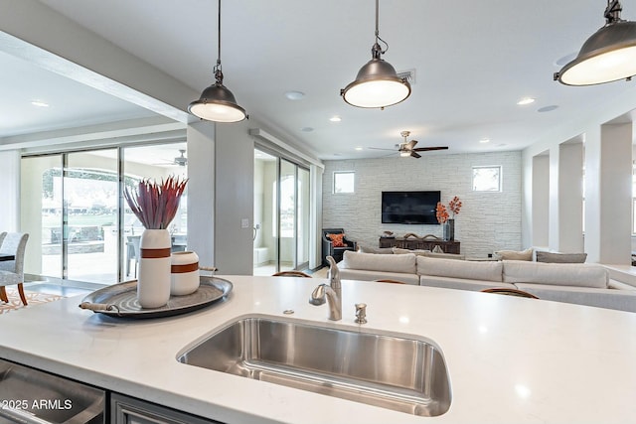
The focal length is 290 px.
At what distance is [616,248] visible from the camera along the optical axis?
353 cm

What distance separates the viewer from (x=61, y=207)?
190 inches

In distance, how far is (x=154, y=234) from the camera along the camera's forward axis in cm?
116

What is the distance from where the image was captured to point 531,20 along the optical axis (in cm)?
203

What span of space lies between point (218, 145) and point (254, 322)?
2.63 meters

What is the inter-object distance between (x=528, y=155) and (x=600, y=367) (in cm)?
631

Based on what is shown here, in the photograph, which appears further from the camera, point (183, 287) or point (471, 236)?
point (471, 236)

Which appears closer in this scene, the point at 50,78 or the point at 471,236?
the point at 50,78

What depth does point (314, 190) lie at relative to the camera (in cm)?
686

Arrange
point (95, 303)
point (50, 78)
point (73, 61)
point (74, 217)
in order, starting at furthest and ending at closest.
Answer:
1. point (74, 217)
2. point (50, 78)
3. point (73, 61)
4. point (95, 303)

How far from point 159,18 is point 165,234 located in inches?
68.1

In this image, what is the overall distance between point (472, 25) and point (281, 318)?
2374 mm

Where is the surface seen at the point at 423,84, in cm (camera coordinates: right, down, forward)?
(112, -135, 304)

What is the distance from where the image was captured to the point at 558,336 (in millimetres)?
1030

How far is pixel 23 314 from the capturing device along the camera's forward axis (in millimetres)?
1226

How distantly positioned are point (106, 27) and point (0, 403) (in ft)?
7.76

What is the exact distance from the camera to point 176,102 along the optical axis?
297 cm

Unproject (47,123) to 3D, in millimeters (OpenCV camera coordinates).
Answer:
(-4140, -1352, 4387)

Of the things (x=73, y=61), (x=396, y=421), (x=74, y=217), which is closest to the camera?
(x=396, y=421)

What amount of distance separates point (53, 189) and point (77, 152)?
843 millimetres

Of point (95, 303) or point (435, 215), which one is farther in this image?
point (435, 215)

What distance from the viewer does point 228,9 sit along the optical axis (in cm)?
191

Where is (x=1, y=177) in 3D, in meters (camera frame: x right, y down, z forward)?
(-5.66, -0.62, 5.13)
